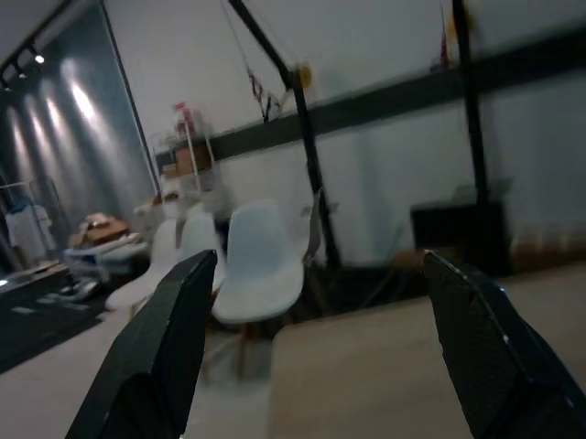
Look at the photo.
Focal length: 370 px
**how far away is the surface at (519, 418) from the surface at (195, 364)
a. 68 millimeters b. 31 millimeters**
a.

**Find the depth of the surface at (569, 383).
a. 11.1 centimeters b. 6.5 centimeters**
b.

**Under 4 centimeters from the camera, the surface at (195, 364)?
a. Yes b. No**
b.

